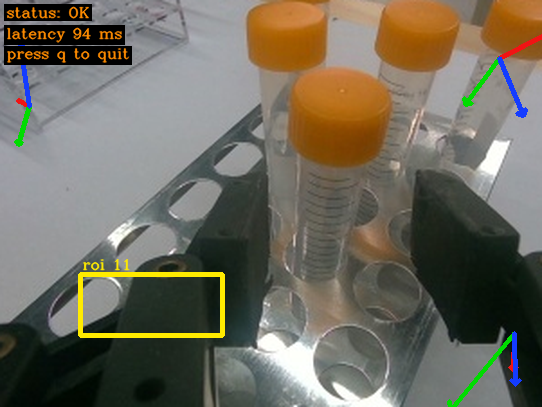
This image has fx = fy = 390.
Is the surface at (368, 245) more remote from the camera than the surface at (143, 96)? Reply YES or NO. NO
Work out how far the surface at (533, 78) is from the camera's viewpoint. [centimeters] 29 cm
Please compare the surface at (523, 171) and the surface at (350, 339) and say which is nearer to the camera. the surface at (350, 339)
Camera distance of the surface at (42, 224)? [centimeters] 24 cm
